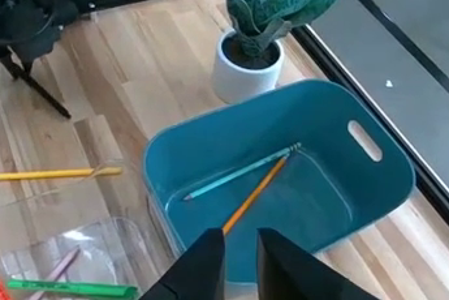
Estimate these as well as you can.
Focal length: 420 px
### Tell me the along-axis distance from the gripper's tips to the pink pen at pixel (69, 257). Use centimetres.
33 cm

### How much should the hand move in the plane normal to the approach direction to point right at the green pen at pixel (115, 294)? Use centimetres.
left 11 cm / down 24 cm

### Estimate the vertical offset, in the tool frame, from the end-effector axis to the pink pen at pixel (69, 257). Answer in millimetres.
down 208 mm

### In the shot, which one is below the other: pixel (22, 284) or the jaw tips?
pixel (22, 284)

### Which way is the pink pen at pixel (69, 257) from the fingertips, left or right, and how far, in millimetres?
left 170 mm

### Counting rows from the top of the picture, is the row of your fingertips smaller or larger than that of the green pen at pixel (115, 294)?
smaller

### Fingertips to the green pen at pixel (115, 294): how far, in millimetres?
397 mm

